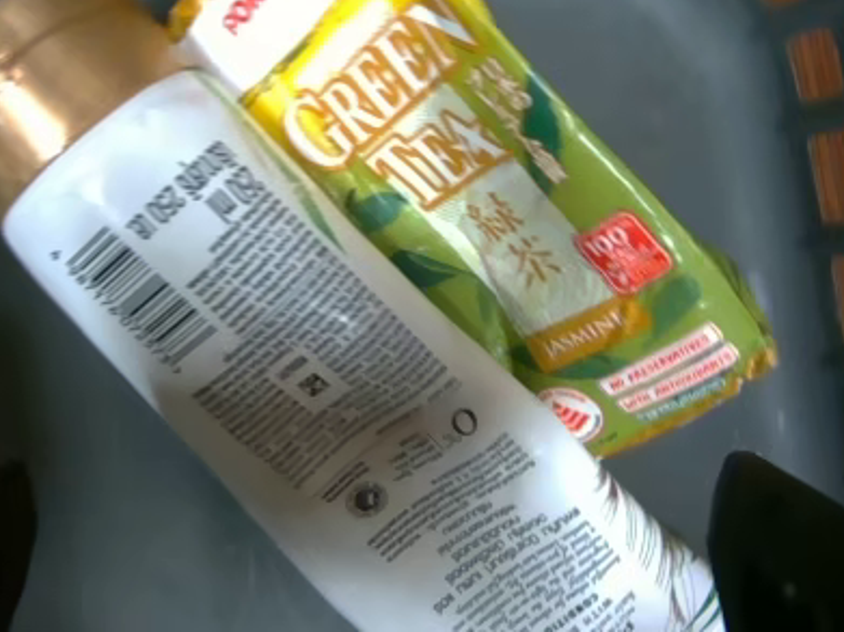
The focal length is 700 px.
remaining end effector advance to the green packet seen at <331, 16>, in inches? 2.3 in
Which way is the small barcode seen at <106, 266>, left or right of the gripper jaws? left
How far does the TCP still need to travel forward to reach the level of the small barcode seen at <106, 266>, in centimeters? 3.0 cm
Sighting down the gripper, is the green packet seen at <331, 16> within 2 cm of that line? no
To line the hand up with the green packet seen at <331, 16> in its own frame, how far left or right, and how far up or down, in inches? left 0.2 in, up 2.1 in
